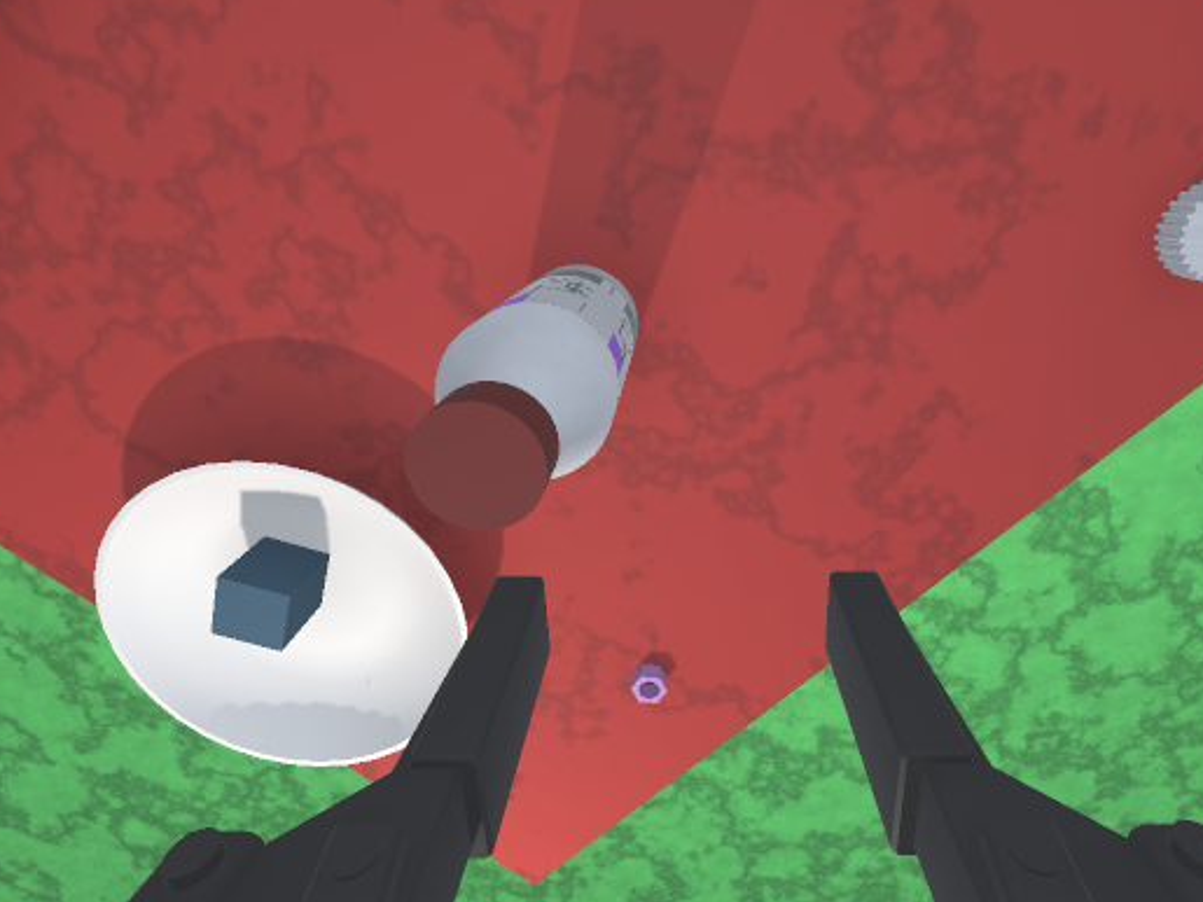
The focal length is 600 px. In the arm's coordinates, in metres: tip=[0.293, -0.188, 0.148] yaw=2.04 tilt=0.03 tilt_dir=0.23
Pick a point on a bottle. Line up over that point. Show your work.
Bottle: pixel (526, 384)
Where the gripper would land: (684, 348)
Error right in the image ≈ -0.036 m
Error up in the image ≈ 0.024 m (measured parallel to the ground, though from here the point appears below the landing spot)
Image right, in the arm's axes = (cos(yaw), sin(yaw)) = (cos(2.04), sin(2.04)) = (-0.452, 0.892)
Image up, in the arm's axes = (-sin(yaw), cos(yaw)) = (-0.892, -0.452)
Move = error right × image right + error up × image up = -0.036 × (-0.452, 0.892) + 0.024 × (-0.892, -0.452) = (-0.005, -0.043) m
Goal = tip + move = (0.293, -0.188) + (-0.005, -0.043) = (0.288, -0.231) m
Length of the move = √((-0.005)² + (-0.043)²) = 0.043 m
Lined up to begin with (within 0.02 m)? 0.043 ≥ 0.02, so no
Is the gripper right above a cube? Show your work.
Cube: pixel (269, 594)
Where the gripper would land: (684, 348)
Error right in the image ≈ -0.179 m
Error up in the image ≈ -0.095 m
Image right, in the arm's axes = (cos(yaw), sin(yaw)) = (cos(2.04), sin(2.04)) = (-0.452, 0.892)
Image up, in the arm's axes = (-sin(yaw), cos(yaw)) = (-0.892, -0.452)
Move = error right × image right + error up × image up = -0.179 × (-0.452, 0.892) + (-0.095) × (-0.892, -0.452) = (0.166, -0.117) m
Goal = tip + move = (0.293, -0.188) + (0.166, -0.117) = (0.459, -0.305) m
Length of the move = √(0.166² + (-0.117)²) = 0.203 m
Lined up (within 0.02 m)? 0.203 ≥ 0.02, so no
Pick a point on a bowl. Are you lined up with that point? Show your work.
Bowl: pixel (337, 657)
Where the gripper would land: (684, 348)
Error right in the image ≈ -0.180 m
Error up in the image ≈ -0.158 m
Image right, in the arm's axes = (cos(yaw), sin(yaw)) = (cos(2.04), sin(2.04)) = (-0.452, 0.892)
Image up, in the arm's axes = (-sin(yaw), cos(yaw)) = (-0.892, -0.452)
Move = error right × image right + error up × image up = -0.180 × (-0.452, 0.892) + (-0.158) × (-0.892, -0.452) = (0.222, -0.089) m
Goal = tip + move = (0.293, -0.188) + (0.222, -0.089) = (0.515, -0.277) m
Length of the move = √(0.222² + (-0.089)²) = 0.239 m
Lined up (within 0.02 m)? 0.239 ≥ 0.02, so no
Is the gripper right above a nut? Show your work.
Nut: pixel (650, 690)
Where the gripper would land: (684, 348)
Error right in the image ≈ -0.021 m
Error up in the image ≈ -0.181 m
Image right, in the arm's axes = (cos(yaw), sin(yaw)) = (cos(2.04), sin(2.04)) = (-0.452, 0.892)
Image up, in the arm's axes = (-sin(yaw), cos(yaw)) = (-0.892, -0.452)
Move = error right × image right + error up × image up = -0.021 × (-0.452, 0.892) + (-0.181) × (-0.892, -0.452) = (0.171, 0.063) m
Goal = tip + move = (0.293, -0.188) + (0.171, 0.063) = (0.464, -0.125) m
Length of the move = √(0.171² + 0.063²) = 0.182 m
Lined up (within 0.02 m)? 0.182 ≥ 0.02, so no
